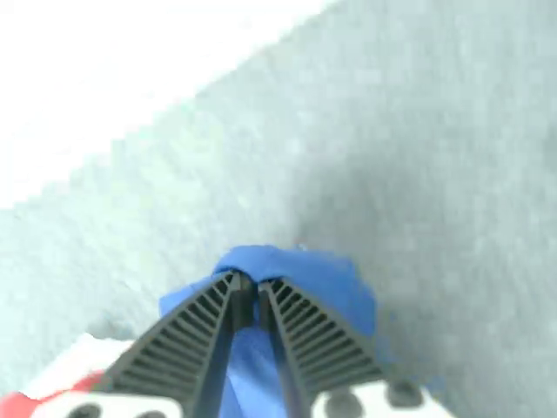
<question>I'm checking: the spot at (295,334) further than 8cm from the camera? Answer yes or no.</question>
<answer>Yes.</answer>
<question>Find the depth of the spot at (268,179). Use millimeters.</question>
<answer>I'd estimate 386mm.</answer>
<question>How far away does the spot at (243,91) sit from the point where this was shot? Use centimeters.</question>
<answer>Approximately 42.5cm.</answer>
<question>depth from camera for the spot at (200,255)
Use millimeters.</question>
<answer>Roughly 381mm.</answer>
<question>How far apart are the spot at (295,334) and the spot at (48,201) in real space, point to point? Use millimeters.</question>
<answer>It comes to 442mm.</answer>
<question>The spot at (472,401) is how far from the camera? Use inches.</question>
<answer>Roughly 11.4in from the viewpoint.</answer>
